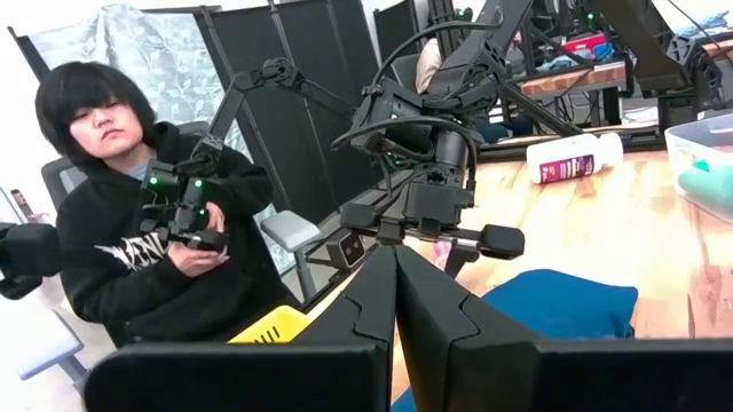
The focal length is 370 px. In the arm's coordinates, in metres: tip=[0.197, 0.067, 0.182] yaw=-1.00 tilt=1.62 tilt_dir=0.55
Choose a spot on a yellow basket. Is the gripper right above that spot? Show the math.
Yellow basket: pixel (283, 322)
Where the gripper would land: below the picture
Offset right in the picture ≈ -0.141 m
Offset up in the picture ≈ 0.223 m
Picture right, in the arm's axes = (cos(yaw), sin(yaw)) = (cos(-1.00), sin(-1.00)) = (0.540, -0.841)
Picture up, in the arm's axes = (-sin(yaw), cos(yaw)) = (0.841, 0.540)
Move = offset right · picture right + offset up · picture up = -0.141 · (0.540, -0.841) + 0.223 · (0.841, 0.540) = (0.111, 0.239) m
Target = tip + move = (0.197, 0.067) + (0.111, 0.239) = (0.308, 0.306) m
Distance to move = √(0.111² + 0.239²) = 0.264 m
Lined up (within 0.02 m)? 0.264 ≥ 0.02, so no
